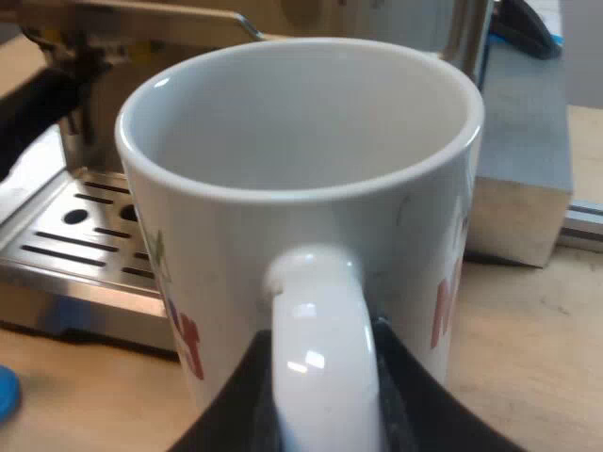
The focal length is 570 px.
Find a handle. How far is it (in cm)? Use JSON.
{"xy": [325, 380], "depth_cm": 8.4}
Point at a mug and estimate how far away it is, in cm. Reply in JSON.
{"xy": [300, 169], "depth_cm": 17.8}
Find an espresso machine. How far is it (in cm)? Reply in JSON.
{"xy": [76, 272], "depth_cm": 38.8}
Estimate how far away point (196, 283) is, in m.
0.120
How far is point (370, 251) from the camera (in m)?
0.113
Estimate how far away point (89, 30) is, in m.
0.285
